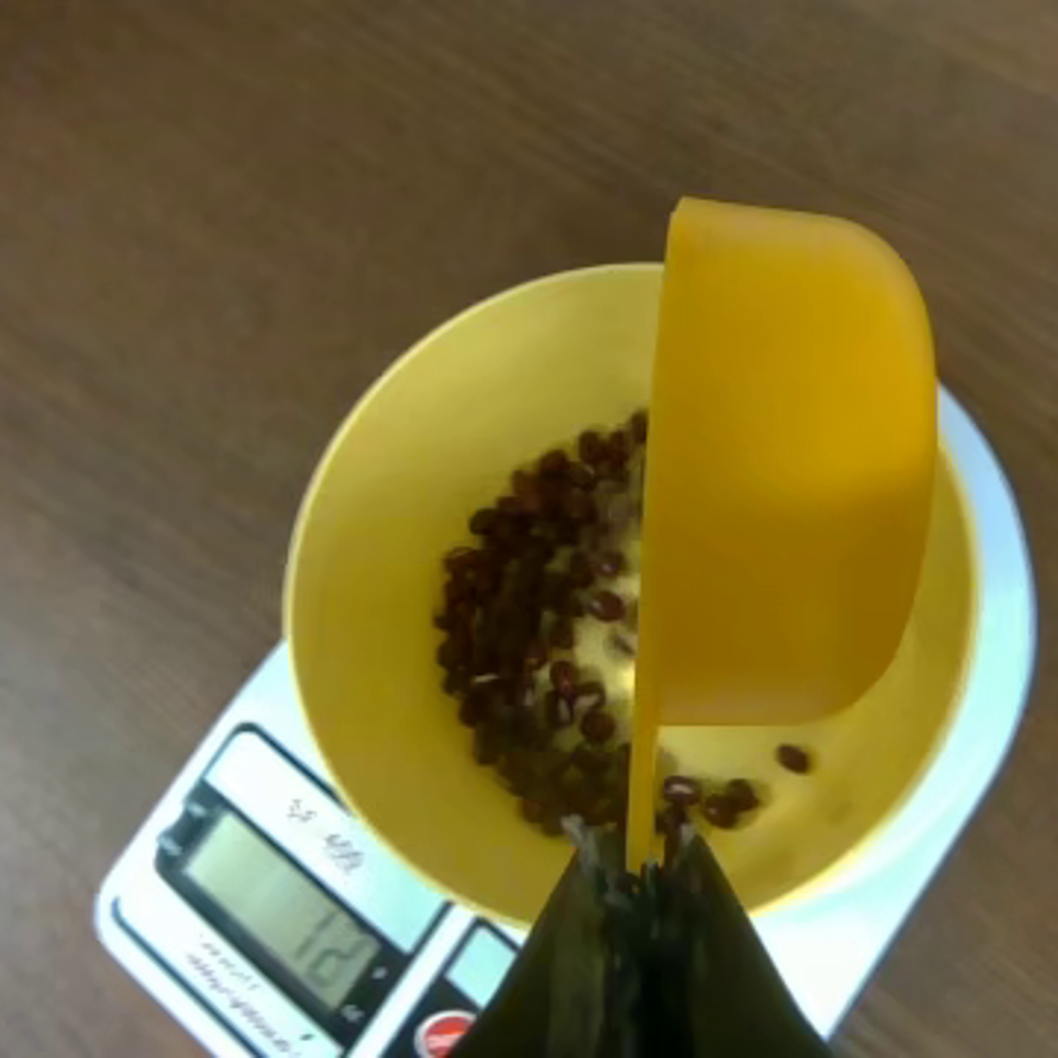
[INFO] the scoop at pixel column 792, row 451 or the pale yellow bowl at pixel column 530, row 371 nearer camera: scoop
